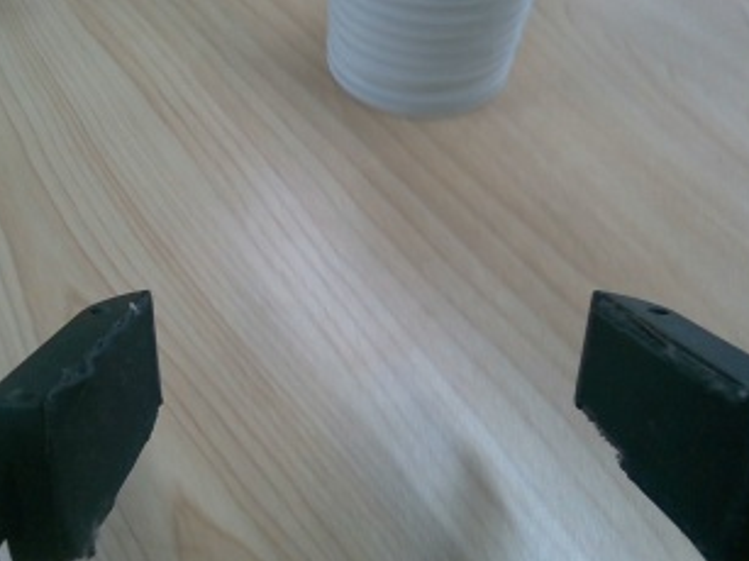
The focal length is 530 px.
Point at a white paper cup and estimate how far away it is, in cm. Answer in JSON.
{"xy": [420, 47], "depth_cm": 17.4}
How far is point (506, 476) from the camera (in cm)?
13.2
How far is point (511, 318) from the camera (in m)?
0.154
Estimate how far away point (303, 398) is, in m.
0.143
